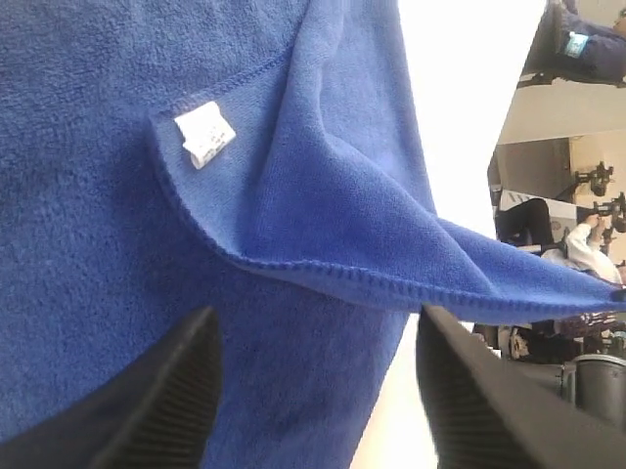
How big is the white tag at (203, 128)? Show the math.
Physical size: about 1.8 cm
Opposite edges: (193, 110), (216, 153)
Apparent size = sqrt((216 - 193)^2 + (153 - 110)^2) = 49 px
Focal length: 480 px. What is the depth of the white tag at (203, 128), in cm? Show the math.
Distance = focal length * physical size / apparent size = 480 * 1.8 / 49 = 17.6 cm
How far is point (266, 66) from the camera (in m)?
0.229
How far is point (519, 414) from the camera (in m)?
0.072
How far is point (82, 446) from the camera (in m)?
0.064
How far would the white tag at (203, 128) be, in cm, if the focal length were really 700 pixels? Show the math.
Distance = focal length * physical size / apparent size = 700 * 1.8 / 49 = 25.7 cm
